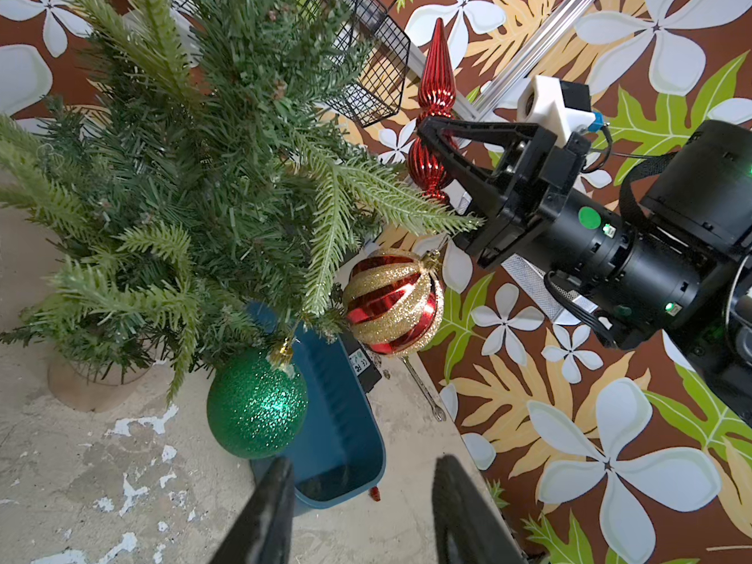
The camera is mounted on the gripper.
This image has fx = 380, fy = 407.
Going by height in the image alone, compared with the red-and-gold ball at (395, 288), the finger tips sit lower.
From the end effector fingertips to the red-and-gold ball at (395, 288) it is 148 millimeters.
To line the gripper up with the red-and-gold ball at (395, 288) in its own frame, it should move 19 millimeters to the right and 33 millimeters down.
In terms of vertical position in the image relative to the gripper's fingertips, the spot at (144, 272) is further up.
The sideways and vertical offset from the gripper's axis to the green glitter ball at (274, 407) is 51 millimeters to the left and 76 millimeters down.
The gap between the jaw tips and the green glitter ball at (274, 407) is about 131 millimeters.
